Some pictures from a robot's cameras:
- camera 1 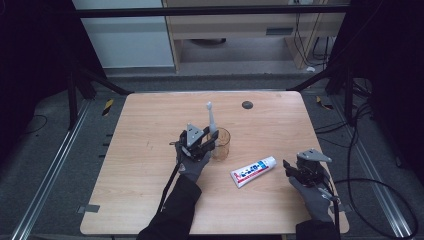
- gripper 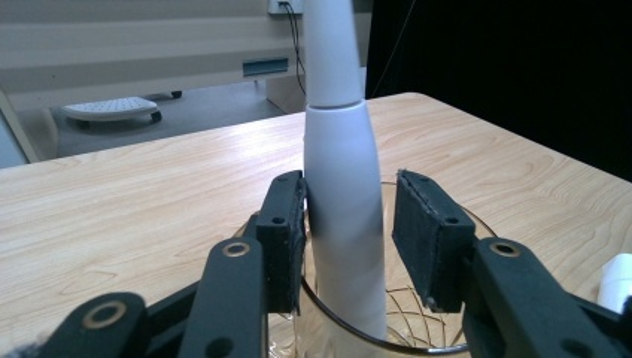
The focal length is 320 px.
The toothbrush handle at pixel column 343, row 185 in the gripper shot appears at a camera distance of 9.4 cm.
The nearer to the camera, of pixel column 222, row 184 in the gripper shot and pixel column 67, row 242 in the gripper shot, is pixel column 67, row 242 in the gripper shot.
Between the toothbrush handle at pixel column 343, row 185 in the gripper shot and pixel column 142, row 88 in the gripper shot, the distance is 128.4 cm.
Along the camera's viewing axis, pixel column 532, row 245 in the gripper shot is 26.2 cm out.
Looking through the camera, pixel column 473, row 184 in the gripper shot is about 33.1 cm away.
